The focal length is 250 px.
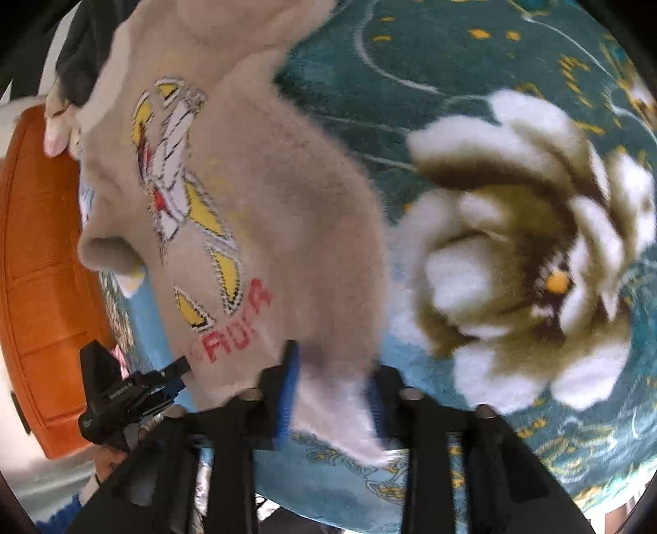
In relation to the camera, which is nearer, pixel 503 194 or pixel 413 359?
pixel 503 194

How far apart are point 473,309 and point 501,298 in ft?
0.050

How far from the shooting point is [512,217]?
0.291 ft

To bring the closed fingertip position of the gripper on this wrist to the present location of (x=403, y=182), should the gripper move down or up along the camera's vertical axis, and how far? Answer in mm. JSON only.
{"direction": "up", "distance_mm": 83}

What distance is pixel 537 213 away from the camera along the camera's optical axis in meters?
0.082

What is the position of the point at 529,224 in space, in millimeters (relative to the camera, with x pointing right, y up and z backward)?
(92, 25, -85)

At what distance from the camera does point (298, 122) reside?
116mm

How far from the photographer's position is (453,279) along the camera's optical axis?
0.107 m

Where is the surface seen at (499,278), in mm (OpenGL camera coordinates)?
(79, 1, -96)

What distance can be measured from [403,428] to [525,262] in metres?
0.088

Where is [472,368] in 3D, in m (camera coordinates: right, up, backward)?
(0.075, -0.045, -0.108)

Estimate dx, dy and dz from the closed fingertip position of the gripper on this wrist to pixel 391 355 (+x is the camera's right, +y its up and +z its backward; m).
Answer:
(0.033, -0.003, 0.003)

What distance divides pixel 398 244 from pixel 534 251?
0.067 m

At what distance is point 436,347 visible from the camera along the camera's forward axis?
0.117m

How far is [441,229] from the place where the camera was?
10.8 centimetres

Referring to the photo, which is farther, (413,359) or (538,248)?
(413,359)

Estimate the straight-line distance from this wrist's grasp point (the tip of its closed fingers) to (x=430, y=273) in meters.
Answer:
0.064

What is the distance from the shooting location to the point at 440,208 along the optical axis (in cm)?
10.6

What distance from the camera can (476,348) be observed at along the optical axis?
0.106 m

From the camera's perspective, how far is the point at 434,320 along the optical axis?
0.116m

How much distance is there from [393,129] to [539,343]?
0.420 ft

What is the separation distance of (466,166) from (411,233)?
0.043m

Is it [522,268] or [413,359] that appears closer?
[522,268]

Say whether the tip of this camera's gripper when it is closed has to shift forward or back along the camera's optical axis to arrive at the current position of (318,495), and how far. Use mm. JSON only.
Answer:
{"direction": "forward", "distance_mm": 61}

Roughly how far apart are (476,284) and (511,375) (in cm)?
5.3
